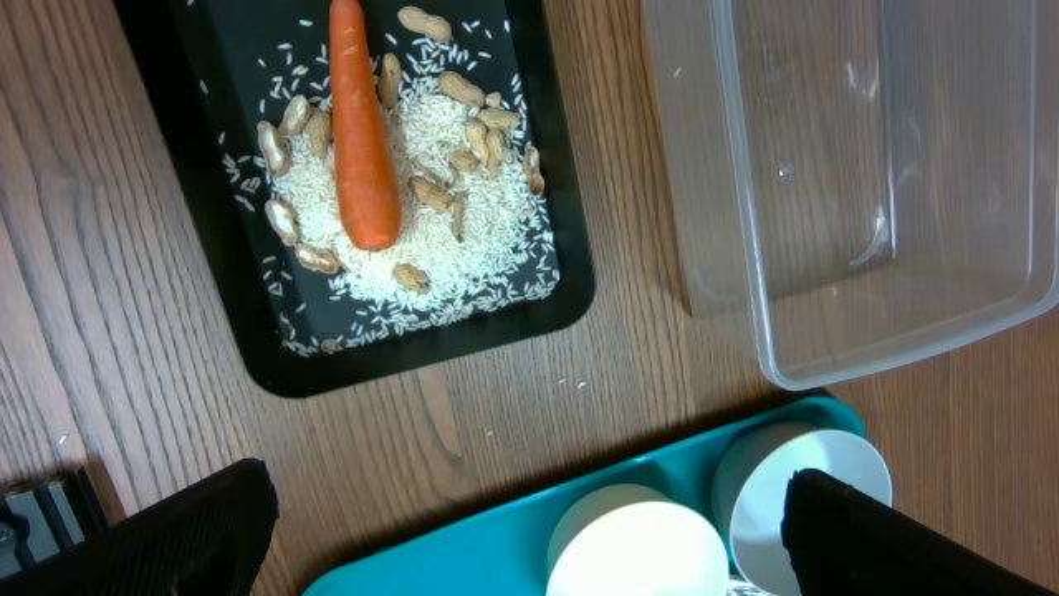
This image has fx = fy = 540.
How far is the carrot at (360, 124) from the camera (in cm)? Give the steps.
Actual size ≈ 2.3 cm
Edges: (335, 127), (382, 122)
Size in pixels = sqrt((382 - 335)^2 + (127 - 122)^2) = 47 px
Depth = focal length * actual size / size in pixels = 540 * 2.3 / 47 = 26.4 cm
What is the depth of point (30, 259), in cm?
27.2
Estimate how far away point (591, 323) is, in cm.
34.2
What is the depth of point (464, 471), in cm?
34.3
